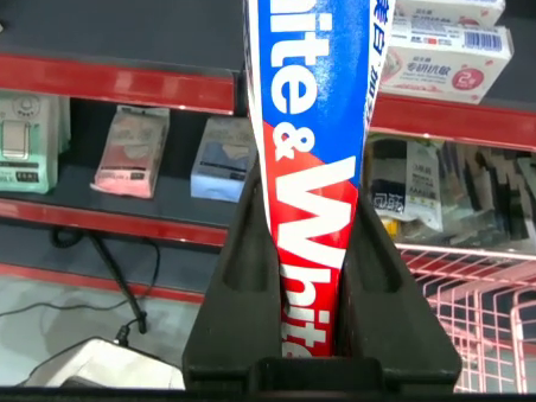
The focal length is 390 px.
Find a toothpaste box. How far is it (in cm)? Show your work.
Location: (448, 58)
Opposite edges: (444, 98), (450, 25)
Size in the image = √((450 - 444)² + (98 - 25)²) = 73 px
Real size ≈ 6.2 cm
Distance = focal length × real size / size in the image = 390 × 6.2 / 73 = 33.1 cm
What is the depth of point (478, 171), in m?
0.74
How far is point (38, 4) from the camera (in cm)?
42.7
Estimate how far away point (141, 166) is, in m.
0.75
